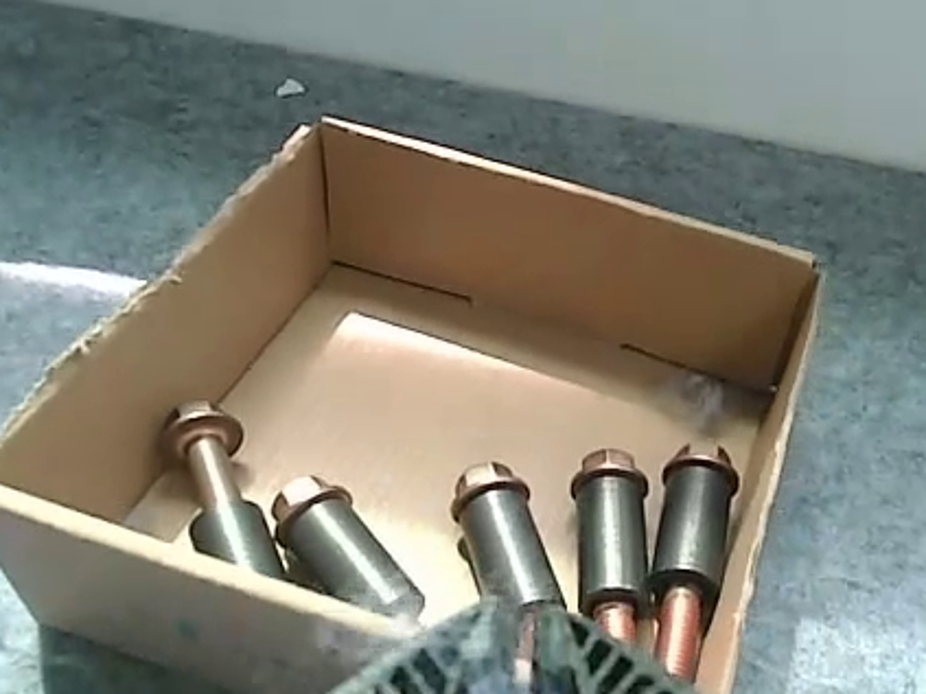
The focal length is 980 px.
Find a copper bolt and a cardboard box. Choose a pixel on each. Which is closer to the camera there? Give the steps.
Copper bolt: at (200, 436), depth ~ 25.3 cm
Cardboard box: at (408, 311), depth ~ 31.5 cm
Depths: 25.3 < 31.5
Closer to the camera: copper bolt
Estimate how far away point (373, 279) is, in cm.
32.3
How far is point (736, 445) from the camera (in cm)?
29.4
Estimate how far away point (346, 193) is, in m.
0.304
